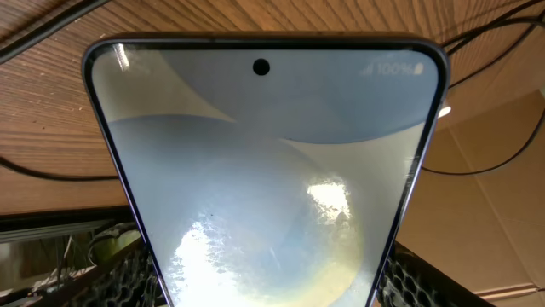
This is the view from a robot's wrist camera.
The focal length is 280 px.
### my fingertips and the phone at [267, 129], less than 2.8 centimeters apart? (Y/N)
N.

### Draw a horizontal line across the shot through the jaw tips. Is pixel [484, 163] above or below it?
Above.

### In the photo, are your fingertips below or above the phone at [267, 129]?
Below.

